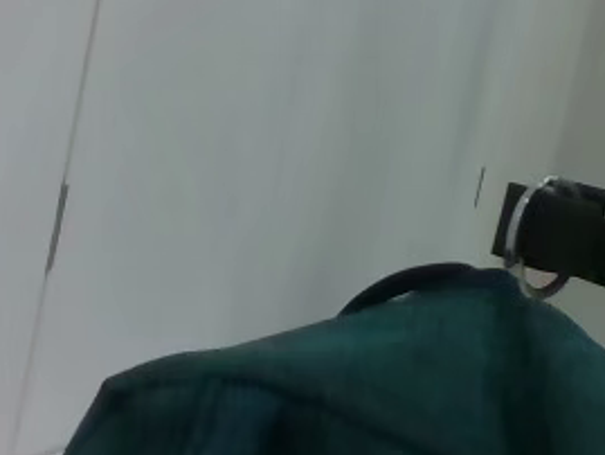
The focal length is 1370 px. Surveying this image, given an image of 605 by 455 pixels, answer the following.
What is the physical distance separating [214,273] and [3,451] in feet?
0.70

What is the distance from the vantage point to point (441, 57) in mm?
1191

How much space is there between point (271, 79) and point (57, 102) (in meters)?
0.24

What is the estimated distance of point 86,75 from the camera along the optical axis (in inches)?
26.58

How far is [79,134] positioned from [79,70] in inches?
1.29

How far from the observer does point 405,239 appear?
4.019 feet

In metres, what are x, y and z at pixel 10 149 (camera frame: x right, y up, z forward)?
(-0.132, 0.035, 0.633)

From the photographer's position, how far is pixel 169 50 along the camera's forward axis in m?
0.74

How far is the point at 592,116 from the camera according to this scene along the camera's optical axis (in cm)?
181.9

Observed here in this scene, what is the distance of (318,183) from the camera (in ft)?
3.27

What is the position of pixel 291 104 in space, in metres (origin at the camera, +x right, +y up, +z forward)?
(-0.008, 0.082, 0.911)

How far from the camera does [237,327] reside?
0.92 m

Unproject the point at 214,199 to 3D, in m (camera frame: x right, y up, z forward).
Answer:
(-0.054, 0.017, 0.843)

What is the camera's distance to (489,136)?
141.5cm

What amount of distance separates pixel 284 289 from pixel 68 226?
0.31 m

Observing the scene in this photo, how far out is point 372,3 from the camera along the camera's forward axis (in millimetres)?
1001

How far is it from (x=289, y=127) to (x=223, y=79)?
0.371 feet
